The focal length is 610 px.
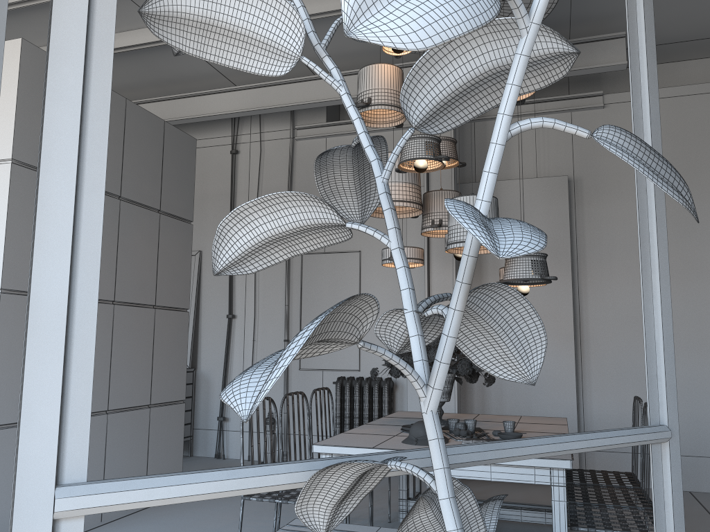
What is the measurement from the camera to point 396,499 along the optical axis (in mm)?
5218

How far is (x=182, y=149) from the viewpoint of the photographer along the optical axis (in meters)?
5.65

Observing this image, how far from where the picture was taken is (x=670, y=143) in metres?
6.04

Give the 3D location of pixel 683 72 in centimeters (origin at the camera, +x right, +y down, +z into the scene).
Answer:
(348, -205, 651)

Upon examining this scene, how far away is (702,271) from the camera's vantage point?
19.0 feet

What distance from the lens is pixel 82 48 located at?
0.50 metres

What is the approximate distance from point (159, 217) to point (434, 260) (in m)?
2.57

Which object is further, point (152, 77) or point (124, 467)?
point (152, 77)

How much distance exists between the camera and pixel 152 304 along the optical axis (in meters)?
5.15

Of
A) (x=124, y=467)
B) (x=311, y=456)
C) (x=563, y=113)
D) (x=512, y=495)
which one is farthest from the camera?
(x=563, y=113)

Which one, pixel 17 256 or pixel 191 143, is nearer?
pixel 17 256

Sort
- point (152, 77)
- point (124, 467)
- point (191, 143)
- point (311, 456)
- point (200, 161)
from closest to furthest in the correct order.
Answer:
point (311, 456) < point (124, 467) < point (191, 143) < point (152, 77) < point (200, 161)

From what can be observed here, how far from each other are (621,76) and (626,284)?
7.77ft

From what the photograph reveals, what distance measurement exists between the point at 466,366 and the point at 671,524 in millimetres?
2965

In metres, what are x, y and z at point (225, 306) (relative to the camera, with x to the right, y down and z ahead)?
(-1.54, 0.48, 7.34)

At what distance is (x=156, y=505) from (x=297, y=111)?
23.6ft

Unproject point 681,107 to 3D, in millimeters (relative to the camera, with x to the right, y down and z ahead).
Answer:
(3215, -1558, 6047)

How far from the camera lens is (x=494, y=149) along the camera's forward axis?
353 mm

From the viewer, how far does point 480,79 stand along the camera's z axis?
44 centimetres

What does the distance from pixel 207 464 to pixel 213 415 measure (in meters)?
0.65

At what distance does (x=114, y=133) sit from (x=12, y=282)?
59.0 inches

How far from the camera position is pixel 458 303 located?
37cm

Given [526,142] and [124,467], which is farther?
[526,142]
